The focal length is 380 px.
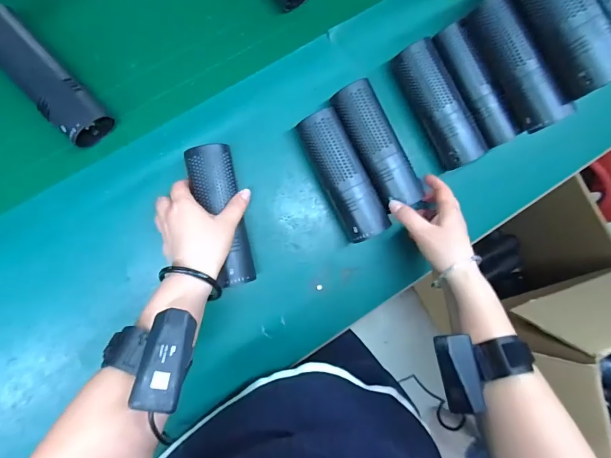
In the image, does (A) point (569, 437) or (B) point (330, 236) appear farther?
(B) point (330, 236)

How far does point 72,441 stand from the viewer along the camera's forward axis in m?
0.269

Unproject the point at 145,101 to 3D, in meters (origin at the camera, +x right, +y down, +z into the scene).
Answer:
(-0.203, -0.162, 0.482)

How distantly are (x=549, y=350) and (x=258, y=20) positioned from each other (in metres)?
0.683

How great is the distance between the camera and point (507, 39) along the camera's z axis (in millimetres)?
439

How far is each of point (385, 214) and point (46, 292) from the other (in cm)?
42.4

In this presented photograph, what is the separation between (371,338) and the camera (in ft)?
4.360

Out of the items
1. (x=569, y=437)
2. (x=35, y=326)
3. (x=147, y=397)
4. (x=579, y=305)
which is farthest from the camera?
(x=579, y=305)

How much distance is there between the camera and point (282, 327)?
49.2 centimetres

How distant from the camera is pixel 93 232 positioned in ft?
1.551

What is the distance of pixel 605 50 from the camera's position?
38.4cm

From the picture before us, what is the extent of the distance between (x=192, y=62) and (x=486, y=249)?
1.152m

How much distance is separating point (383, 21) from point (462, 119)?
0.180 meters

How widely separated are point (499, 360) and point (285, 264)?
0.262 meters

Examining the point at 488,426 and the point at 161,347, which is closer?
the point at 161,347

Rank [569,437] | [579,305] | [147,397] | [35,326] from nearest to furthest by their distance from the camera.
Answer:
[147,397] → [569,437] → [35,326] → [579,305]

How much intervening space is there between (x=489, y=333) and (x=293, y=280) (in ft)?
0.773

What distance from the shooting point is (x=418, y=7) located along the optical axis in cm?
53.0

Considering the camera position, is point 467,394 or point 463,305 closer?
point 467,394

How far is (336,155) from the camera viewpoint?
452mm

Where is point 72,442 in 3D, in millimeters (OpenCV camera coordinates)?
(-166, 152, 269)

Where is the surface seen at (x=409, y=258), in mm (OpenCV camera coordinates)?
(140, 40, 510)

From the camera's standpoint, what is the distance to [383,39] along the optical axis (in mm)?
520
